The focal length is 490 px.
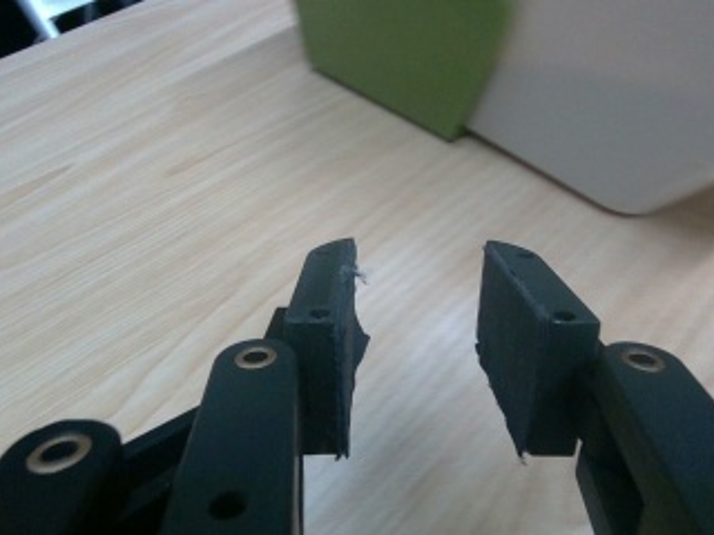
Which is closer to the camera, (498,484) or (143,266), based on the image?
(498,484)

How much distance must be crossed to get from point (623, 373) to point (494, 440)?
0.081 m

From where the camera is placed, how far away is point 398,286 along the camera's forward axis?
0.588 feet

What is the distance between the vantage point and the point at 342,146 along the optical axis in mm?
238

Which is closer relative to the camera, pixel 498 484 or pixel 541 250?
pixel 498 484

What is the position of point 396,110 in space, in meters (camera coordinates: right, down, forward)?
(0.020, -0.079, 0.241)

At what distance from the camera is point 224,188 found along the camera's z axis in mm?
233

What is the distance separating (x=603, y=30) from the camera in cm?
14.1

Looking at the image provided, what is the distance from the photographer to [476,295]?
0.170 m

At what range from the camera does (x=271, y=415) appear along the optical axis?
0.199 feet

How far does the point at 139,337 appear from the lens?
184 mm

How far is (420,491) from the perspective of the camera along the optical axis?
0.133 meters

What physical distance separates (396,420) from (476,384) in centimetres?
2.7

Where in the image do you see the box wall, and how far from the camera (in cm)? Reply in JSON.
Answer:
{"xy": [639, 101], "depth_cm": 14.6}

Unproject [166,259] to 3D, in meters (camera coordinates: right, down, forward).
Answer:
(-0.081, -0.003, 0.208)

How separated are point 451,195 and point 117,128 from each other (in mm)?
202

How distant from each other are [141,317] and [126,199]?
7.8cm

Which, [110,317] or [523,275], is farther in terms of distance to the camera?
[110,317]
